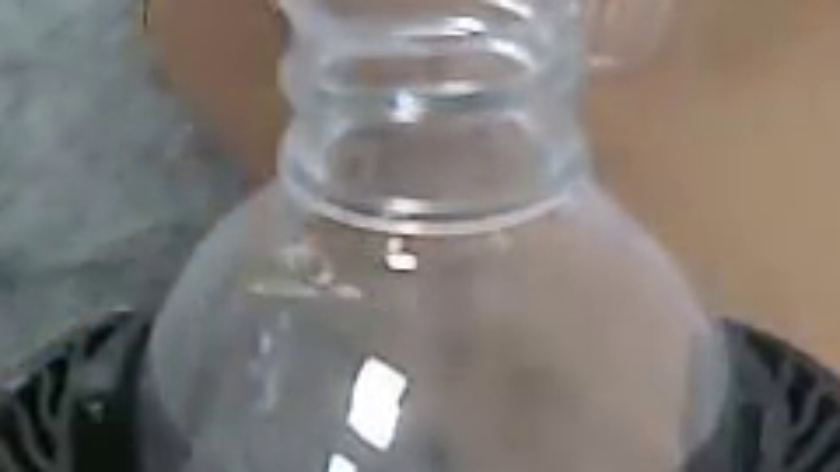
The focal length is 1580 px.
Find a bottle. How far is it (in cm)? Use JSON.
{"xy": [435, 382], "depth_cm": 11.3}
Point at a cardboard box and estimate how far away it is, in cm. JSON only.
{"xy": [754, 145], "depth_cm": 28.1}
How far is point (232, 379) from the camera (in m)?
0.117
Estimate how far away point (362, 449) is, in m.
0.113
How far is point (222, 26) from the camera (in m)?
0.237
